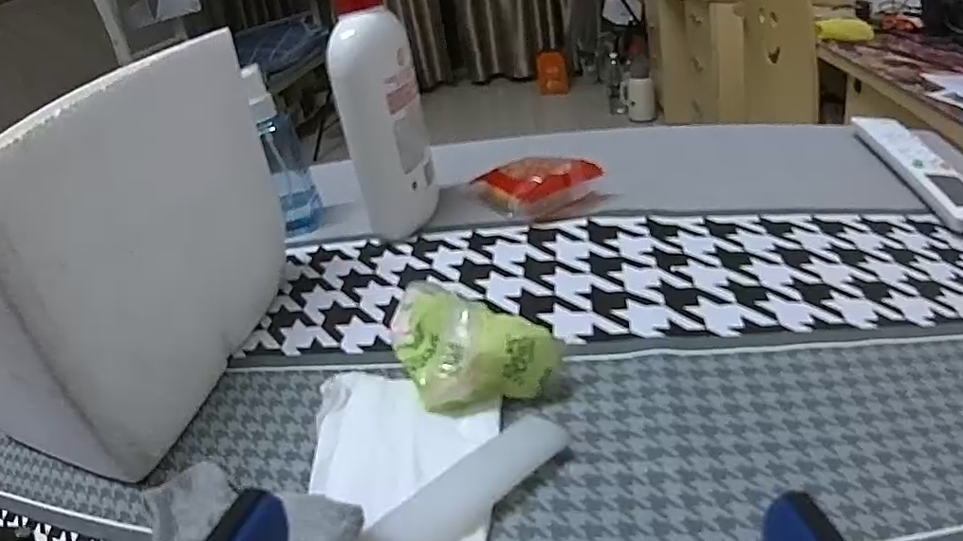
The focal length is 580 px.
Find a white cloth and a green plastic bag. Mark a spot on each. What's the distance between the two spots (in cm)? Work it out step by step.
White cloth: pixel (382, 443), depth ≈ 21.6 cm
Green plastic bag: pixel (467, 353), depth ≈ 21.9 cm
Gap across the image ≈ 4.8 cm
Depth gap = 21.9 - 21.6 = 0.3 cm
Distance = √(gap across the image² + depth gap²) = √(4.8² + 0.3²) = 4.8 cm
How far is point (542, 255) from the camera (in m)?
0.329
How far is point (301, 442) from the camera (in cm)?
23.5
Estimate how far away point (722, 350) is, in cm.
24.7
